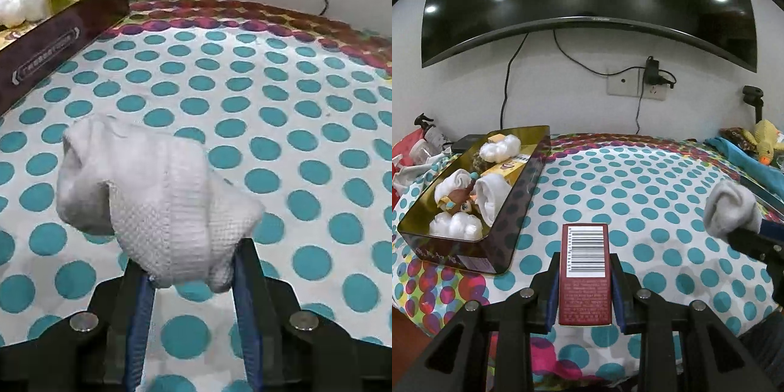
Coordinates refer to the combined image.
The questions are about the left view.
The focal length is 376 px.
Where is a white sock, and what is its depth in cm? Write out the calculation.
Pixel: (151, 191)
Edge pixels: (121, 247), (194, 141)
Size in pixels = √((194 - 121)² + (247 - 141)²) = 129 px
Physical size ≈ 3.7 cm
Depth = focal length · physical size / size in pixels = 376 · 3.7 / 129 = 10.8 cm
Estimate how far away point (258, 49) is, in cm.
38.7
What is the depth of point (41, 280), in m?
0.190
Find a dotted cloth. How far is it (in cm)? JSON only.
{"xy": [316, 167], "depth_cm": 26.1}
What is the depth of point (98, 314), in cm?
7.8
